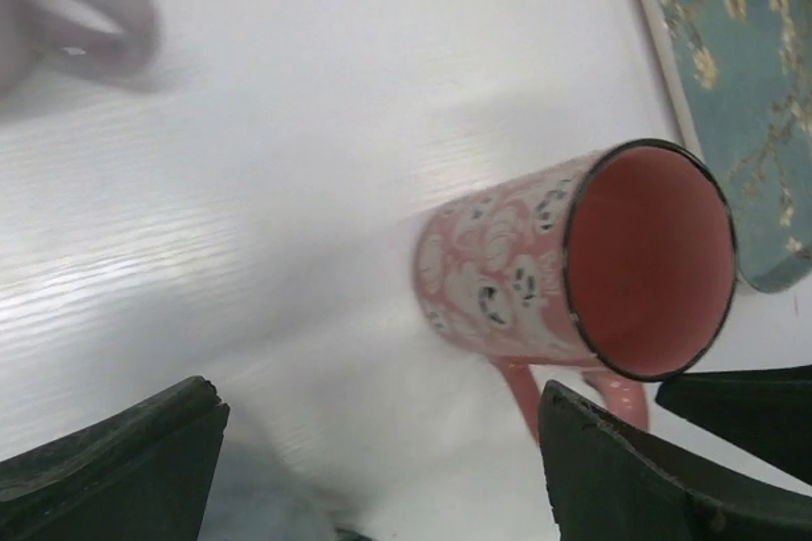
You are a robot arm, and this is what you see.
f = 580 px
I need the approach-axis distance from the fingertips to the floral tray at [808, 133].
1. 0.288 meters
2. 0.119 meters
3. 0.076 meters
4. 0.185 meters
1. 0.288 meters

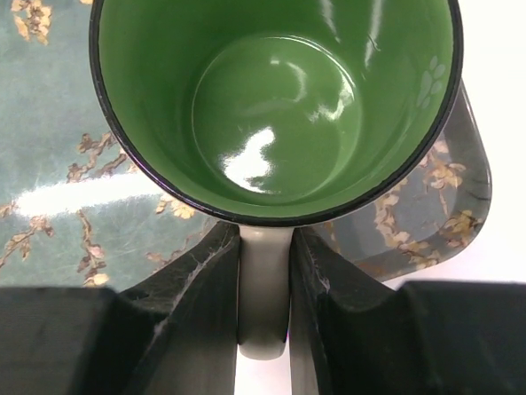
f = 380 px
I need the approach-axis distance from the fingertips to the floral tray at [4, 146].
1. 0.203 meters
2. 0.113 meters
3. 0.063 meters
3. 0.063 meters

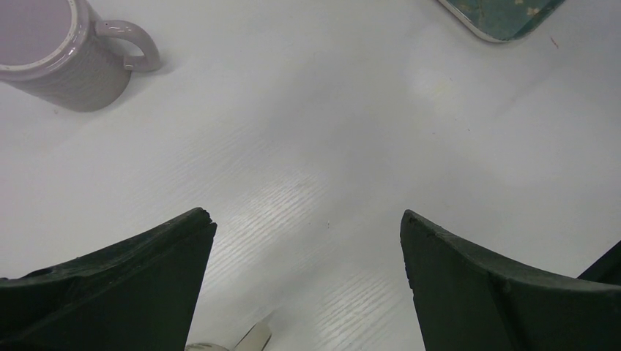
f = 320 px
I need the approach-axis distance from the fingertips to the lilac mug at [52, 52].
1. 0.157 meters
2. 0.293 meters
1. 0.157 meters

